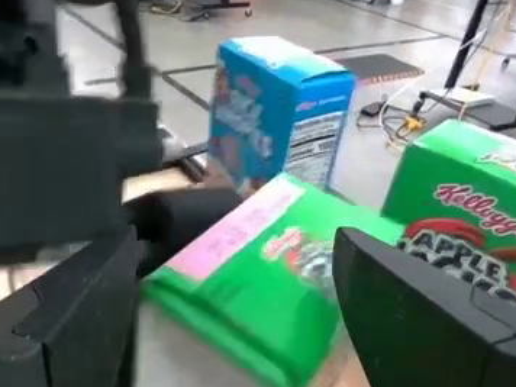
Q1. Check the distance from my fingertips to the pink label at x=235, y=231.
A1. Roughly 2.9 cm

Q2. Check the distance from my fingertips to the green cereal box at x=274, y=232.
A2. Roughly 3.2 cm

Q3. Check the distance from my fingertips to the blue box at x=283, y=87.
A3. Roughly 23.0 cm

